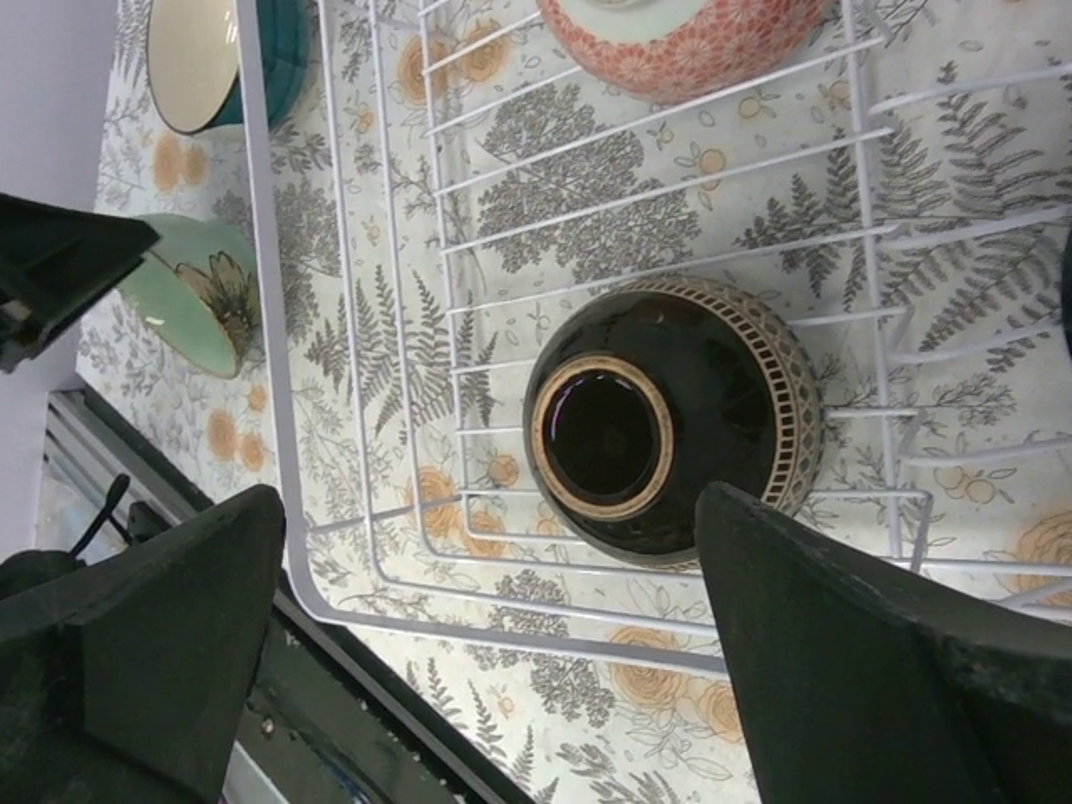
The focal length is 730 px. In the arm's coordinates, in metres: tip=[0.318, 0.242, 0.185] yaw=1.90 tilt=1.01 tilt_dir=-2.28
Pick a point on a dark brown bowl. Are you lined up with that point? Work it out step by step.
Dark brown bowl: pixel (672, 419)
Spot straight below the gripper: (682, 455)
Gap right in the picture ≈ -0.003 m
Gap up in the picture ≈ 0.010 m
Picture right, in the arm's axes = (cos(yaw), sin(yaw)) = (cos(1.90), sin(1.90)) = (-0.323, 0.946)
Picture up, in the arm's axes = (-sin(yaw), cos(yaw)) = (-0.946, -0.323)
Move = gap right · picture right + gap up · picture up = -0.003 · (-0.323, 0.946) + 0.010 · (-0.946, -0.323) = (-0.008, -0.006) m
Goal = tip + move = (0.318, 0.242) + (-0.008, -0.006) = (0.310, 0.236) m
Length of the move = √((-0.008)² + (-0.006)²) = 0.010 m
Lined up (within 0.02 m)? 0.010 < 0.02, so yes
